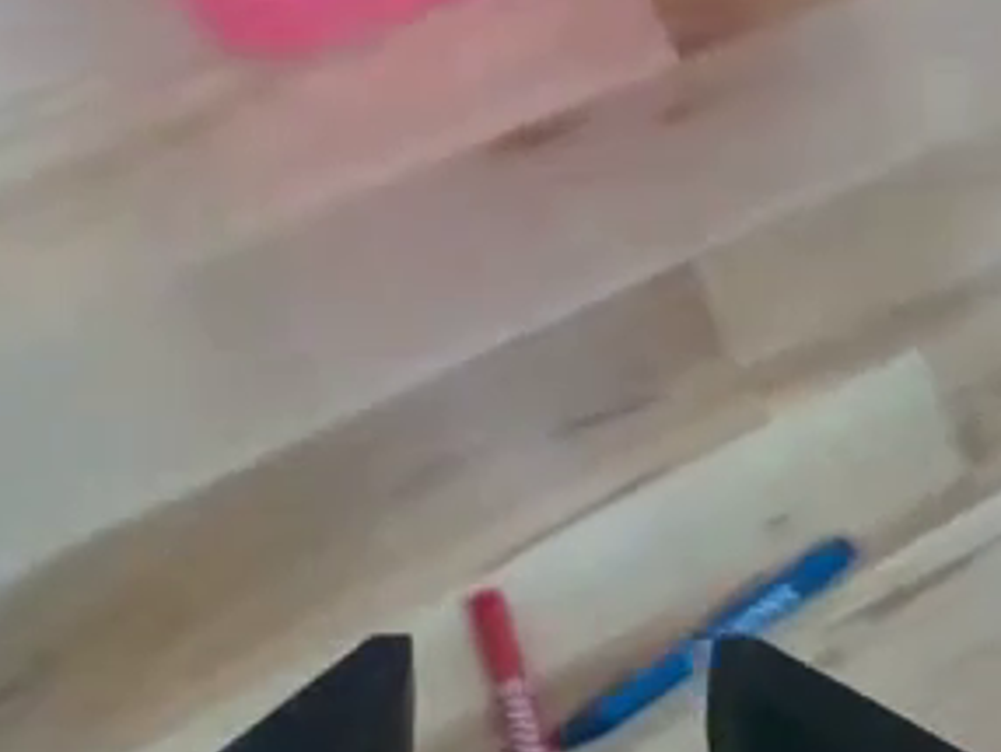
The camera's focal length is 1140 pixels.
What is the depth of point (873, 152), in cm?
28.7
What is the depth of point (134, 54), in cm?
23.8
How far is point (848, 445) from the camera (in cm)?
28.4
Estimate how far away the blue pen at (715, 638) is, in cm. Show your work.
Real size ≈ 8.8 cm
Edge pixels: (557, 744), (851, 548)
Size in pixels = √((851 - 557)² + (744 - 548)²) = 353 px
Depth = focal length · real size / size in pixels = 1140 · 8.8 / 353 = 28.4 cm
